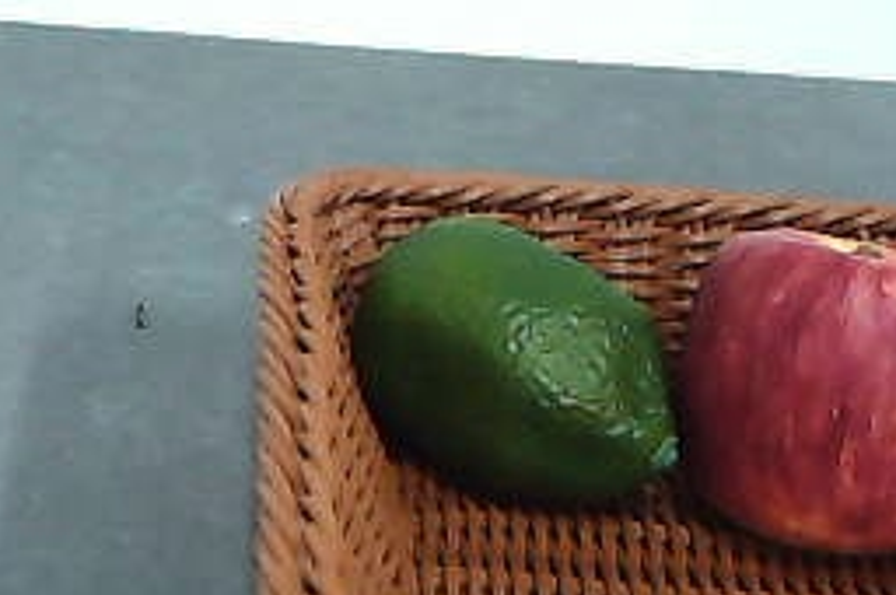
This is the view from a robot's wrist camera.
Question: Give your best guess for how wide the green lime-like fruit is. Report lengths in mm. Tell me briefly.
Answer: Roughly 81 mm.

